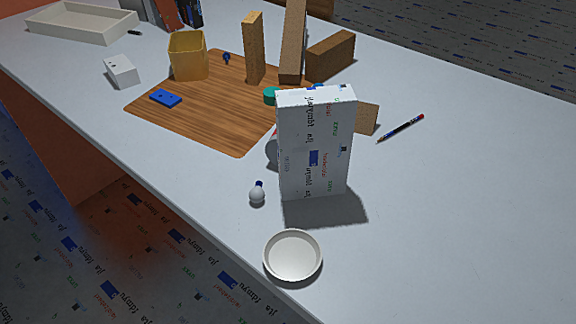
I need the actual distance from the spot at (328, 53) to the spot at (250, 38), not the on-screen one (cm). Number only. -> 17.4
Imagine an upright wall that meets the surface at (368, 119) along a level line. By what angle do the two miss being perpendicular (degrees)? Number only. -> 47
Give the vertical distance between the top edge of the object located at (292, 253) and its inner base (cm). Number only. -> 1.0
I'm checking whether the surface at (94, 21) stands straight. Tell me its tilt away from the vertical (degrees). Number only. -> 90
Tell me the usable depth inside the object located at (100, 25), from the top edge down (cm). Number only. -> 2.9
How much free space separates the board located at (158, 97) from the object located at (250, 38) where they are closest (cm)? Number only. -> 15.0
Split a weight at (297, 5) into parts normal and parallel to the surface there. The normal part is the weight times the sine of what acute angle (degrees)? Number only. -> 70
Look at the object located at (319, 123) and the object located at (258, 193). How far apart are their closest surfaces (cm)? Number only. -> 2.6
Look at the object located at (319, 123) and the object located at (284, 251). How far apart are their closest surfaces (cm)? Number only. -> 6.4
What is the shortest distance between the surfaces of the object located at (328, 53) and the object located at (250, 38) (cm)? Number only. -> 9.6
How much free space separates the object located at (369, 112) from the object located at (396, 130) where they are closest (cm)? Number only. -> 1.7
